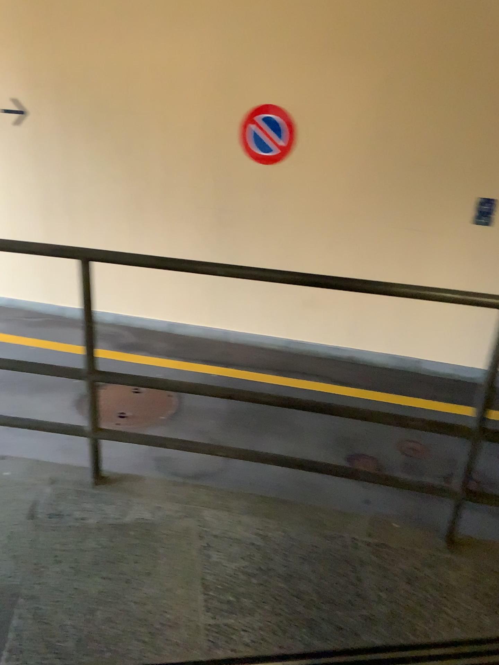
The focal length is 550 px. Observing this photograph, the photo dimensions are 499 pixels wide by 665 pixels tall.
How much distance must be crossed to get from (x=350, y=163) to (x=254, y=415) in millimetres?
2313

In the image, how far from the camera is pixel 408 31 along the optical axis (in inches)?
169

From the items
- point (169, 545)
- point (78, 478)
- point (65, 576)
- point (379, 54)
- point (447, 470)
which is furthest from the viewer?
point (379, 54)

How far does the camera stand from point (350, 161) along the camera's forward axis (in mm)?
4758

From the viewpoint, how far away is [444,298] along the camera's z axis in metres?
1.52

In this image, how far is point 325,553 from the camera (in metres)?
1.88

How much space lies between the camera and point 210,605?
166 centimetres

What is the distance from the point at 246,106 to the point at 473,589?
13.8ft

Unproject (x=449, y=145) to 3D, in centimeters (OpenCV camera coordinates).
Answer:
(165, -148, 451)

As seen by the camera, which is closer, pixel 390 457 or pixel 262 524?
pixel 262 524

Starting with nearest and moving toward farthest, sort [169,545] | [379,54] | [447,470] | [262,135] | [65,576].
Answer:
[65,576] → [169,545] → [447,470] → [379,54] → [262,135]

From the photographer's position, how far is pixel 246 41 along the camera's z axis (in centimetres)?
466

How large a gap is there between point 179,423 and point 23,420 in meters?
2.62

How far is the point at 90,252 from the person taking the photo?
179cm

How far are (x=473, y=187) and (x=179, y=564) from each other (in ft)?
13.1

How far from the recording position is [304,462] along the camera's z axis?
1.86 m

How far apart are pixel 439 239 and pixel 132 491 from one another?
3.76 meters

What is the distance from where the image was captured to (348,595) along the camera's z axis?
173cm

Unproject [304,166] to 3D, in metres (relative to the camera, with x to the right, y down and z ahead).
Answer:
(0.49, -1.42, 4.90)

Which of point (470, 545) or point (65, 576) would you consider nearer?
point (65, 576)

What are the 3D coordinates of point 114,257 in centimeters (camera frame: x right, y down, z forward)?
(-44, -22, 180)

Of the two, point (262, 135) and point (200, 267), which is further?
point (262, 135)

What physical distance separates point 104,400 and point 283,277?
304cm
